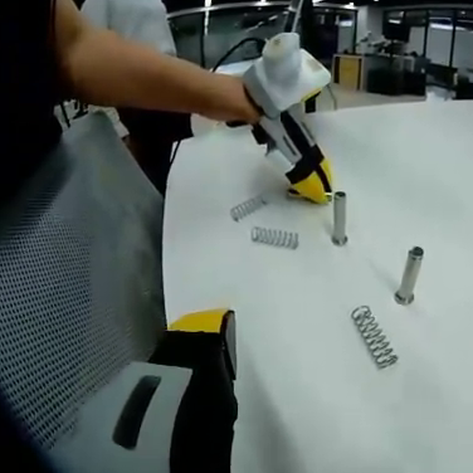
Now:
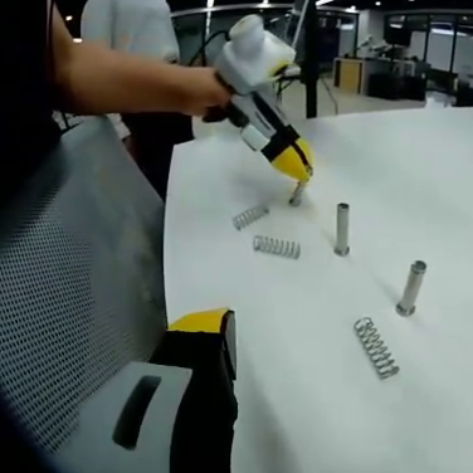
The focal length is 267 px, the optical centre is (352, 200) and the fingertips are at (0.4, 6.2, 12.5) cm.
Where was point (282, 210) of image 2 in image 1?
[280, 201]
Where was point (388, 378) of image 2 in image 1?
[386, 367]
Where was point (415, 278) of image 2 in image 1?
[413, 265]
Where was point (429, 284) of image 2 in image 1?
[426, 274]
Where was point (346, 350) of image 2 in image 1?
[344, 340]
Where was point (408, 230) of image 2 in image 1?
[406, 219]
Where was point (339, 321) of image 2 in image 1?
[336, 309]
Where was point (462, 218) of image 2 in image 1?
[461, 207]
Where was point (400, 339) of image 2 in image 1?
[399, 327]
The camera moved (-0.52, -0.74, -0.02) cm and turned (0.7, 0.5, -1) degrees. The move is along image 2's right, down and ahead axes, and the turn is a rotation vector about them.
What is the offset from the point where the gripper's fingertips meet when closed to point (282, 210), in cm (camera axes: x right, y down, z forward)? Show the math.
Same point in image 1: (280, 201)
Lens distortion: small
Corrected for the turn = (280, 201) rotated by (-0.7, -0.5, 1) degrees = (277, 203)
Disparity in y = 203 - 210 = -7 px, too small to triangulate
Estimated depth: about 34.3 cm
Right of the camera: about -9.2 cm
Down from the camera: about 1.3 cm
Offset = (right, down, depth) - fingertips = (-9.2, 1.3, 34.3) - (0.4, 6.2, 12.5) = (-9.6, -4.9, 21.8) cm
Between the fingers? no
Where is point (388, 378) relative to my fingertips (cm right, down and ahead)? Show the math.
Same point in image 1: (386, 367)
Lens distortion: too large to triangulate
Estimated depth: about 16.2 cm
Right of the camera: about 2.6 cm
Down from the camera: about 12.9 cm
Offset = (right, down, depth) - fingertips = (2.6, 12.9, 16.2) - (0.4, 6.2, 12.5) = (2.2, 6.7, 3.7) cm
Between the fingers? no
